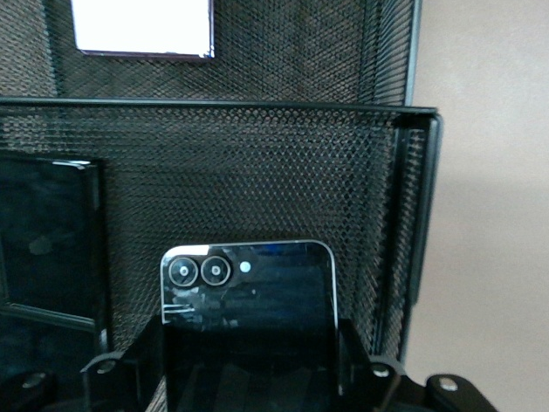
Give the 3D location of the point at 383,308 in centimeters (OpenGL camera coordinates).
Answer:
(5.0, -4.7, -15.5)

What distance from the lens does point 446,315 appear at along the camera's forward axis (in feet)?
0.979

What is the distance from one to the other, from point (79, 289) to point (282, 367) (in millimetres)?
103

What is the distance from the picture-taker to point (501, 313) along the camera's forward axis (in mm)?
295

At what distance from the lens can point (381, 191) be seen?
153 millimetres

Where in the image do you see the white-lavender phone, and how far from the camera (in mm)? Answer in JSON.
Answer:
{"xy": [142, 26], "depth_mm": 178}

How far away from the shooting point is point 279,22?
247mm

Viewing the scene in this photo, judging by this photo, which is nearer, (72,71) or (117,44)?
(117,44)

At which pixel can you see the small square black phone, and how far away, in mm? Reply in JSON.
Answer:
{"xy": [248, 285], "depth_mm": 145}

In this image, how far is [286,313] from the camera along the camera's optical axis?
0.470 feet

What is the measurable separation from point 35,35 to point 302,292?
27.9 cm

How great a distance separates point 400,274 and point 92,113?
0.496ft

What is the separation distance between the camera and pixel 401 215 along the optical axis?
14.3cm

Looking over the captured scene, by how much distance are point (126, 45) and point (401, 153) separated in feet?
0.499

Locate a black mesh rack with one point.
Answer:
[258,106]

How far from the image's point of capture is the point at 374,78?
0.236 meters

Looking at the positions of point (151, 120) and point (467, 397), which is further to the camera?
point (151, 120)

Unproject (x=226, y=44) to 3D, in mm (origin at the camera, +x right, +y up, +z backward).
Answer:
(-36, 122, -254)

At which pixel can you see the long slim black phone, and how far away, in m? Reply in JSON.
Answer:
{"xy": [45, 250], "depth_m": 0.158}

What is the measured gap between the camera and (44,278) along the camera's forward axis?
162 mm

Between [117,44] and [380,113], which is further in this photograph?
[117,44]
